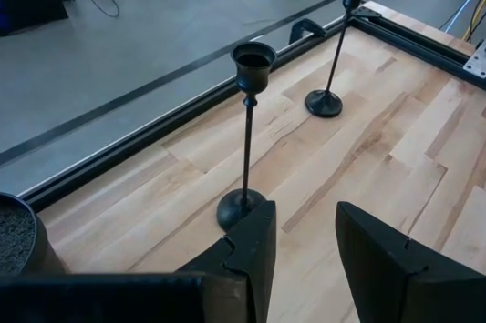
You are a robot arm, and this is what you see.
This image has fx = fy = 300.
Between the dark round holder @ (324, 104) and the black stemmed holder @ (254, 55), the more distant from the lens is the dark round holder.
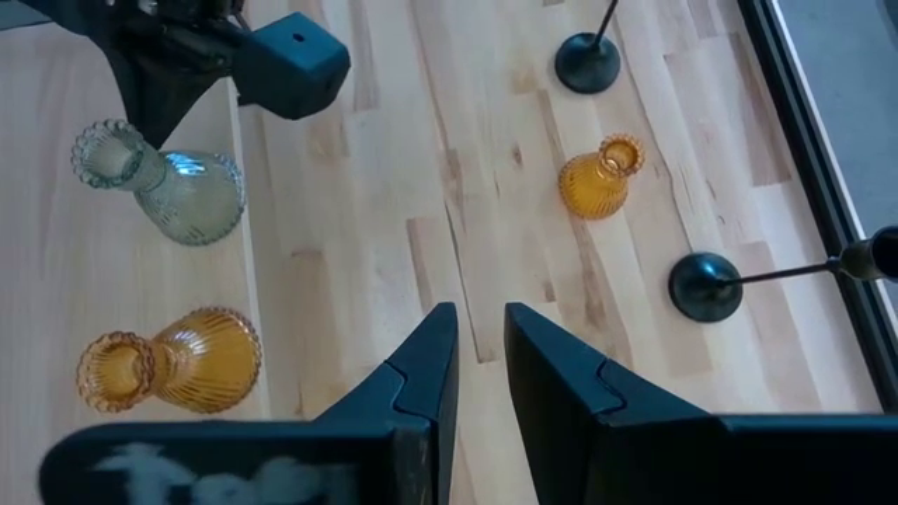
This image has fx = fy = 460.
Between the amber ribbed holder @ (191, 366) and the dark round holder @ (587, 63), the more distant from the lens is the dark round holder.
